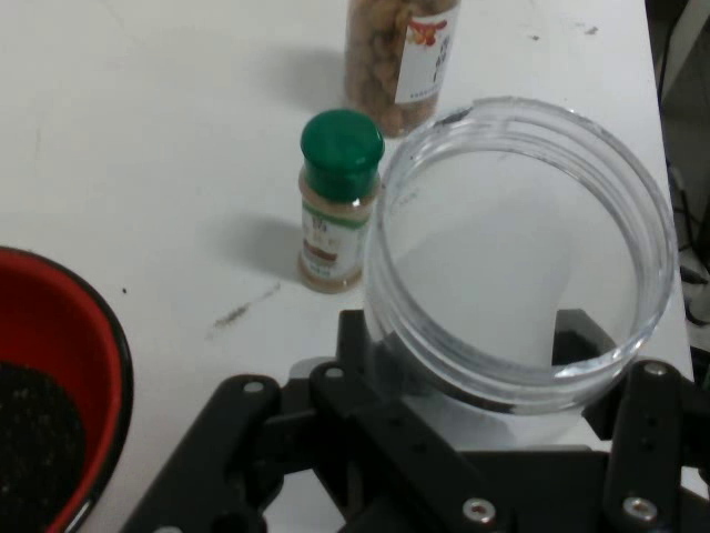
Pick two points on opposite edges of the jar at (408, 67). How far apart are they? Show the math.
Actual span ≈ 5.8 cm
Endpoints: (346, 65), (444, 69)
Span in the image = √((444 - 346)² + (69 - 65)²) = 98 px
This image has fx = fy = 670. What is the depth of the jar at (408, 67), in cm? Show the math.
Distance from the camera = focal length × actual span / span in the image = 670 × 5.8 / 98 = 39.7 cm
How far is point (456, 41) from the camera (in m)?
0.485
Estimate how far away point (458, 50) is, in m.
0.479
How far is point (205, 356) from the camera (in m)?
0.330
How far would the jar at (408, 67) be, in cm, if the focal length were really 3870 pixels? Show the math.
Distance from the camera = focal length × actual span / span in the image = 3870 × 5.8 / 98 = 229.0 cm
